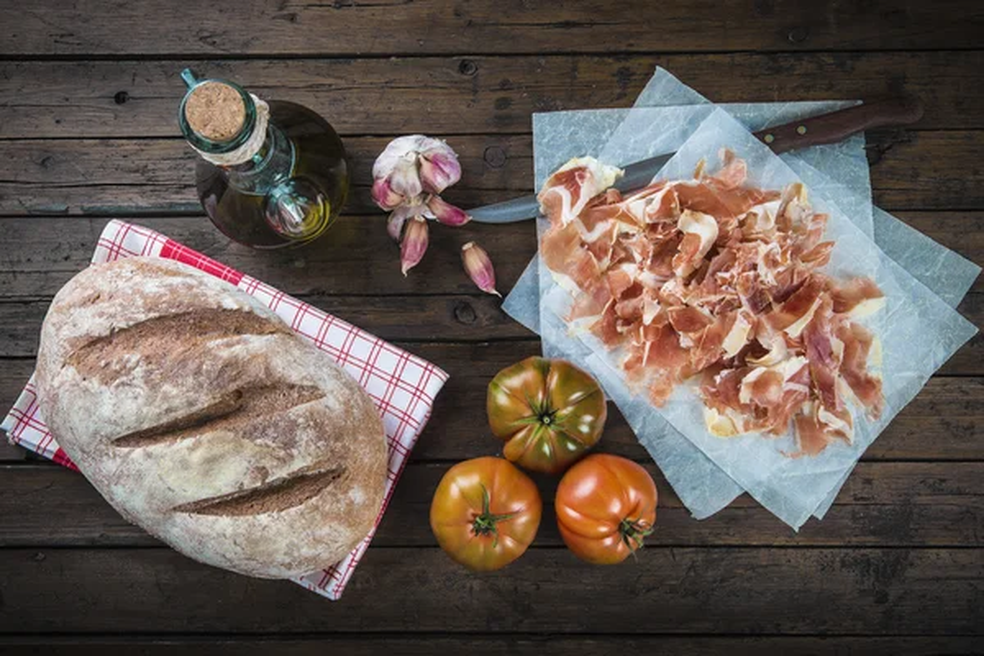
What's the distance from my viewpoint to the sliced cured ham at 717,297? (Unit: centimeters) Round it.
70

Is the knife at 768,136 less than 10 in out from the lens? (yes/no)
no

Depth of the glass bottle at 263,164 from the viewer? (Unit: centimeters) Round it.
66

